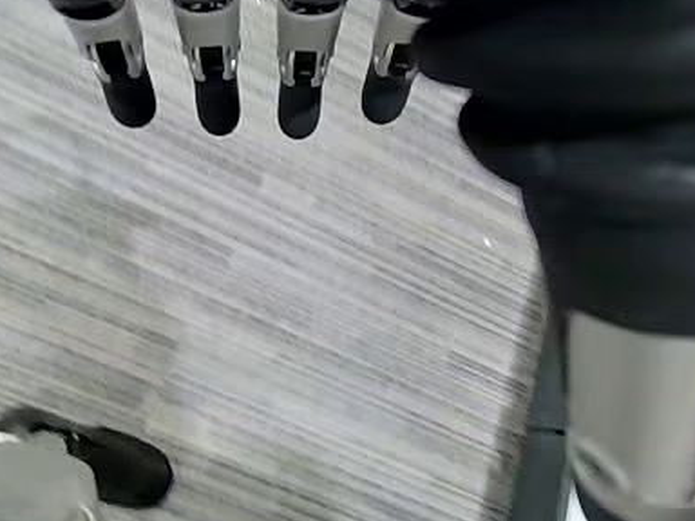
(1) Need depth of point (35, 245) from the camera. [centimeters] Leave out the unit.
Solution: 57
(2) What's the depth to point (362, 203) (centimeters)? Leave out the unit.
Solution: 73
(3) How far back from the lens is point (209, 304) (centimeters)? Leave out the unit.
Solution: 63
